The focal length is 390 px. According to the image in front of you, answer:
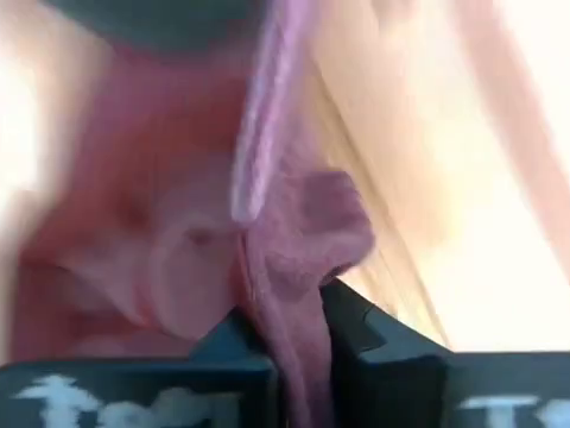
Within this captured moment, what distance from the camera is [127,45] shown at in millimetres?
199

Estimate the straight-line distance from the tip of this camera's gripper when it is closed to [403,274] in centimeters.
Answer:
10.3

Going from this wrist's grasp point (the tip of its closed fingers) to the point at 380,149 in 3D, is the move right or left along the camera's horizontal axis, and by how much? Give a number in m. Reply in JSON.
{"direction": "right", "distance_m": 0.042}

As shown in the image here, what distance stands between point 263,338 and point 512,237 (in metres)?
0.162

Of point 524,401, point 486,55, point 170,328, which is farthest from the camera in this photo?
point 170,328

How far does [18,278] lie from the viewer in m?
0.240

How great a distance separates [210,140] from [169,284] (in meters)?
0.082

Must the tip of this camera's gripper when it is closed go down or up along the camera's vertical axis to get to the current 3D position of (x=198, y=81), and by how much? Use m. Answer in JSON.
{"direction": "up", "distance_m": 0.085}

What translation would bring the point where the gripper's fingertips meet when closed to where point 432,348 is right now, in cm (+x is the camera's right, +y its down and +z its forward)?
(1.8, 0.2, -4.9)

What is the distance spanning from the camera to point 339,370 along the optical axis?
2.71 inches

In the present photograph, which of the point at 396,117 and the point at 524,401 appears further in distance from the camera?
the point at 396,117

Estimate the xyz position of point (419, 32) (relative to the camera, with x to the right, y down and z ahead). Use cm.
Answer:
(6.2, -8.3, 17.9)

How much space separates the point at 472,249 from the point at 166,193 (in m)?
0.156

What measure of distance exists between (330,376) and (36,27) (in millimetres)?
253

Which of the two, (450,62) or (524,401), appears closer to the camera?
(524,401)

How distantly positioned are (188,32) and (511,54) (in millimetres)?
150

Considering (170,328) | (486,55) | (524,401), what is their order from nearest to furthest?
1. (524,401)
2. (486,55)
3. (170,328)

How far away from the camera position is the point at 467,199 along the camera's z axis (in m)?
0.185

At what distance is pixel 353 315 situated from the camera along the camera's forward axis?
7.2 cm

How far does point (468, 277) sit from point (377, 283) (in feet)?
0.140

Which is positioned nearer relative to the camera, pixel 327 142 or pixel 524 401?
pixel 524 401

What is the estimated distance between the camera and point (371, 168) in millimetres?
193

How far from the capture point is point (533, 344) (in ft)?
0.610

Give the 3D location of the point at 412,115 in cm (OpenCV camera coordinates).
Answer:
(6.0, -4.6, 18.5)

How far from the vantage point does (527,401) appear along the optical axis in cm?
3.6

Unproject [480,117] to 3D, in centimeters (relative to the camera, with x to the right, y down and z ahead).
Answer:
(8.8, -4.4, 17.8)

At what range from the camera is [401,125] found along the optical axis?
0.186 m
